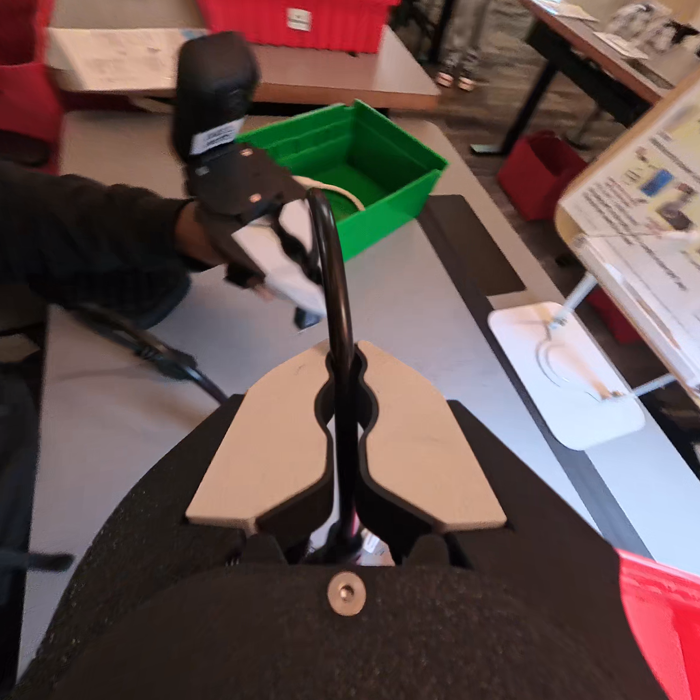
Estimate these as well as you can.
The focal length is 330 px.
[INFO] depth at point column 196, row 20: 0.75 m
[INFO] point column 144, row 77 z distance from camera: 0.59 m
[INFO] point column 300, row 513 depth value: 0.07 m
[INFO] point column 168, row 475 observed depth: 0.07 m
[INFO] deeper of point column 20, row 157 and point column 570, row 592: point column 20, row 157
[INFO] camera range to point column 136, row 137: 0.59 m
